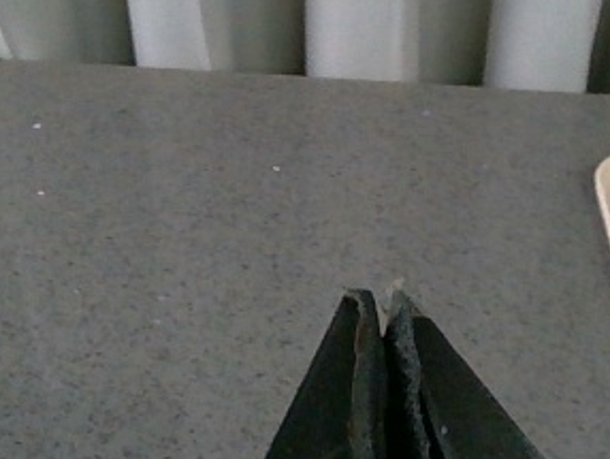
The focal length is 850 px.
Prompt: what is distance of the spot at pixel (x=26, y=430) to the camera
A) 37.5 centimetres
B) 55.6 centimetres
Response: A)

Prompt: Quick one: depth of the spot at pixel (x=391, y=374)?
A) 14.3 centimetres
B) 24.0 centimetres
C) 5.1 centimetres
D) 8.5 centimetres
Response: D)

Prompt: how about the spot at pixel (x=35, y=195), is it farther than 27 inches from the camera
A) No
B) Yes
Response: A)

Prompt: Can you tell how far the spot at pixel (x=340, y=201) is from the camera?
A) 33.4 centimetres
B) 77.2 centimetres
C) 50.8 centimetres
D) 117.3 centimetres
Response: C)

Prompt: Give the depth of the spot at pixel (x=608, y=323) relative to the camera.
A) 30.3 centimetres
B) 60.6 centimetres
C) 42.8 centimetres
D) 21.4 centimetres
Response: C)

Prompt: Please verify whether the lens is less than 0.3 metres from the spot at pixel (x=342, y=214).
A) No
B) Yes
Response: A)

